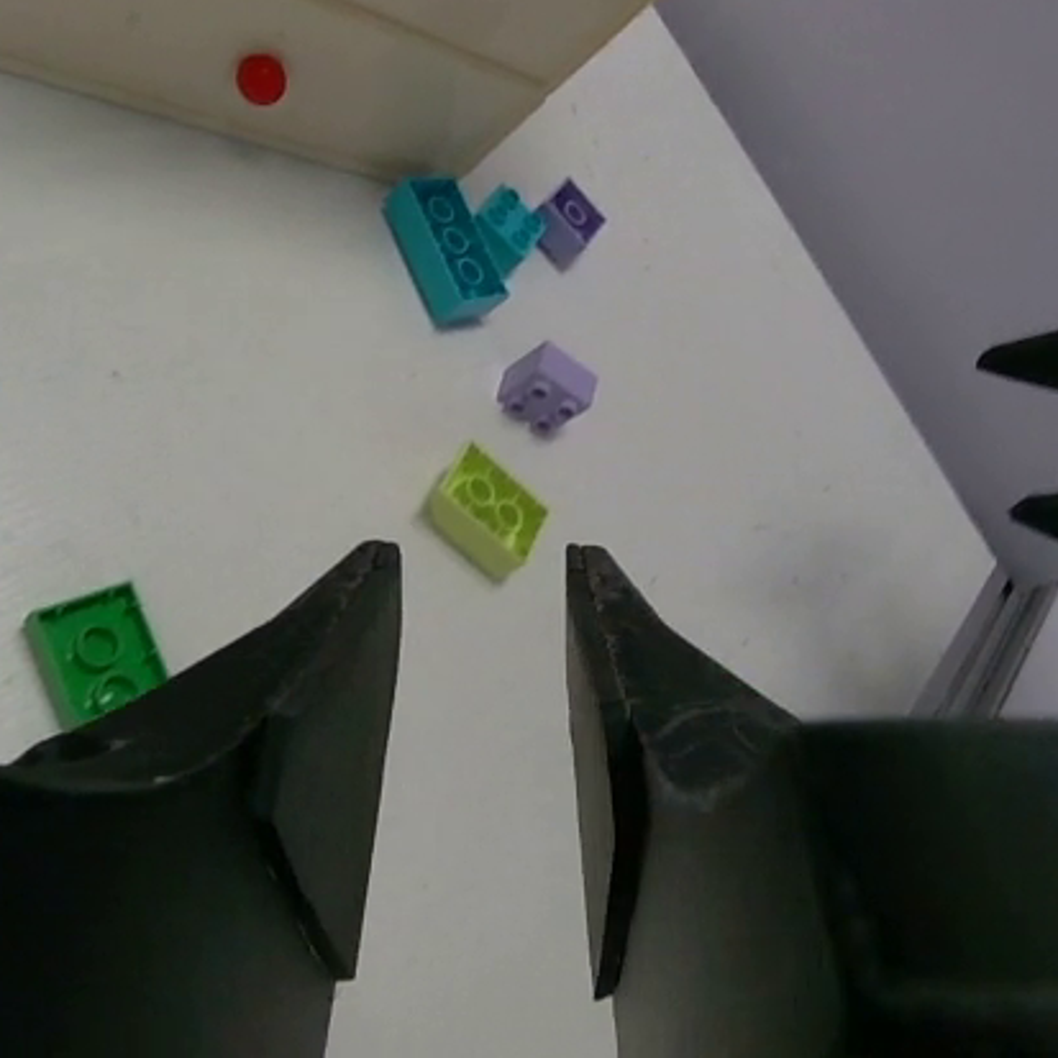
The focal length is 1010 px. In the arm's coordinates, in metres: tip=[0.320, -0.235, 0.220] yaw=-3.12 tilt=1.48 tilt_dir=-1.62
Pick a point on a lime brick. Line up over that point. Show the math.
Lime brick: at (488, 511)
Going straight down, the gripper lands at: (55, 814)
Gap right in the picture ≈ 0.131 m
Gap up in the picture ≈ 0.135 m
Picture right, in the arm's axes = (cos(yaw), sin(yaw)) = (cos(-3.12), sin(-3.12)) = (-1.000, -0.022)
Picture up, in the arm's axes = (-sin(yaw), cos(yaw)) = (0.022, -1.000)
Move = gap right × picture right + gap up × picture up = 0.131 × (-1.000, -0.022) + 0.135 × (0.022, -1.000) = (-0.128, -0.138) m
Target = tip + move = (0.320, -0.235) + (-0.128, -0.138) = (0.192, -0.373) m
Length of the move = √((-0.128)² + (-0.138)²) = 0.188 m
Lined up before moving (within 0.02 m)? 0.188 ≥ 0.02, so no
